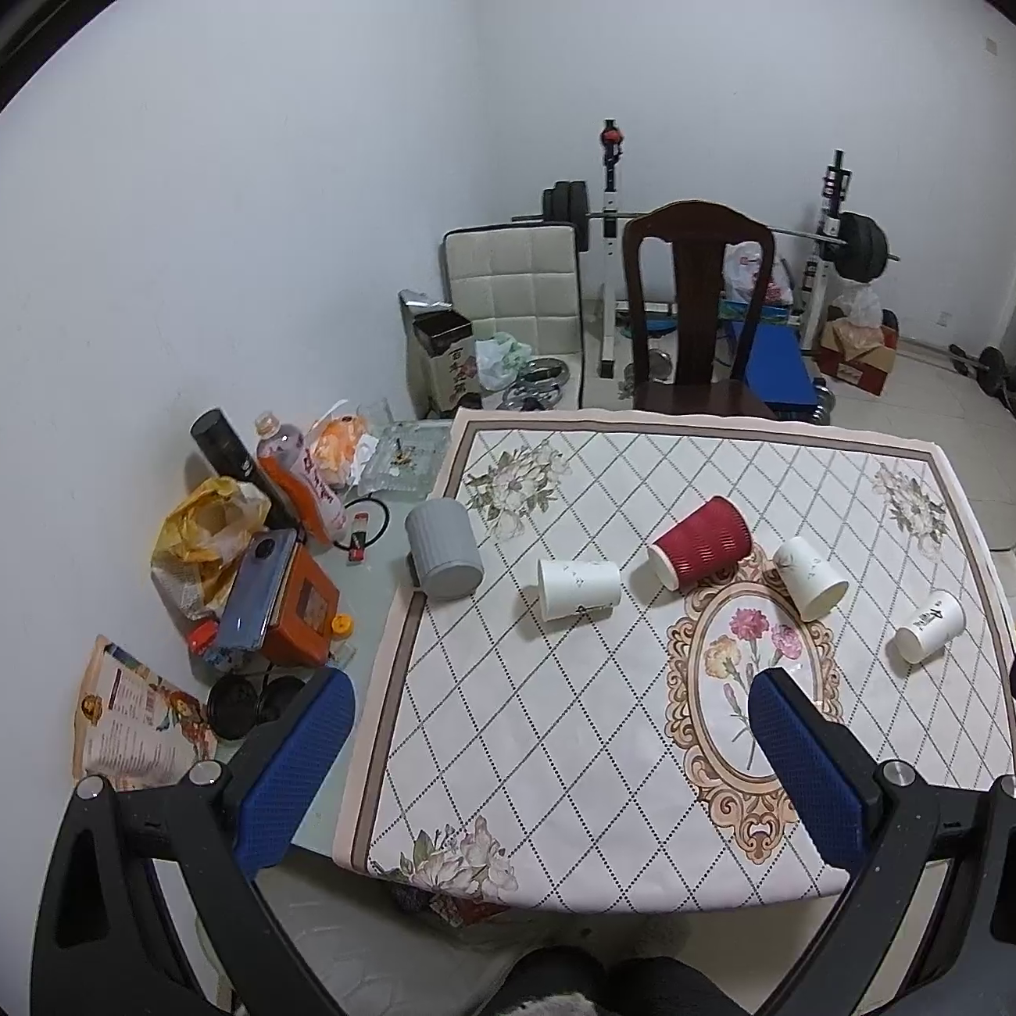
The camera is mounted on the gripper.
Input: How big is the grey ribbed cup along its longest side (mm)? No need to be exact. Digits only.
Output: 128
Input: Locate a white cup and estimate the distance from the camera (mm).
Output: 578,589, 524 millimetres
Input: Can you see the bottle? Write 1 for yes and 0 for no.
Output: 1
